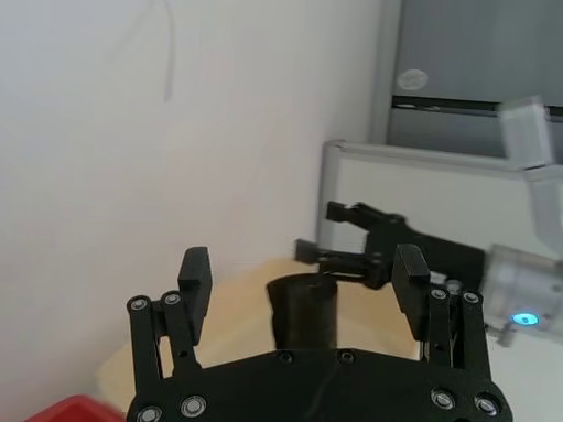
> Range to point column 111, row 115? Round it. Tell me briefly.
0.46 m.
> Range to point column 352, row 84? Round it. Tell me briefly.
0.99 m.
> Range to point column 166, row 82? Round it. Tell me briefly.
0.52 m.
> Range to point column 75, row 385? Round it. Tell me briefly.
0.46 m.
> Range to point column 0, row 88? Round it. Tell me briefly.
0.36 m.
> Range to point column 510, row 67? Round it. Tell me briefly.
1.01 m.
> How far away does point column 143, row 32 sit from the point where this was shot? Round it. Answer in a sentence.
I'd say 0.47 m.
